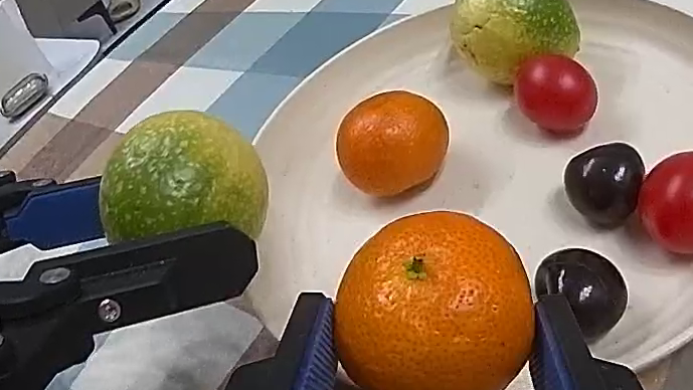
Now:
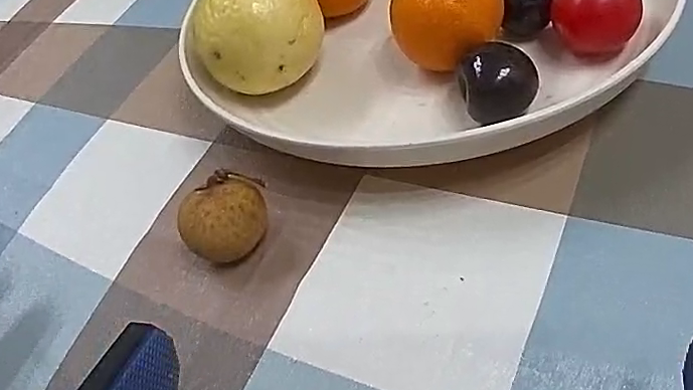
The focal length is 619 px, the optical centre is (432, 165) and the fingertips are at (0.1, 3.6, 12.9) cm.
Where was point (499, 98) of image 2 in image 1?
[581, 317]
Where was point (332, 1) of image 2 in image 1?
[394, 174]
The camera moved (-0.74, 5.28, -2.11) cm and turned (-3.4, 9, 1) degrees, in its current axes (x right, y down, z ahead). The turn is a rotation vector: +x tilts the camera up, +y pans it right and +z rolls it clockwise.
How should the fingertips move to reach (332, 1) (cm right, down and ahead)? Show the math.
In image 1: (394, 174)
Lens distortion: small
Corrected for the turn = (394, 174) rotated by (3.4, -9, -1) degrees = (294, 139)
Disparity in y = 139 - 1 = 138 px
Pixels from centre = 139 - 165 = -26 px
Depth = (focal length · move down - pixels from centre · move ahead) / disparity = (619 · 5.28 - (-26) · (-2.11)) / 138 = (3268.32 - 54.86) / 138 = 3213.46 / 138 = 23.3 cm
Right of the camera ≈ -3.9 cm
Down from the camera ≈ -6.4 cm
From the fingertips = (right, down, depth) - fingertips = (-3.9, -6.4, 23.3) - (0.1, 3.6, 12.9) = (-4.0, -10.0, 10.4) cm
Between the fingers? no
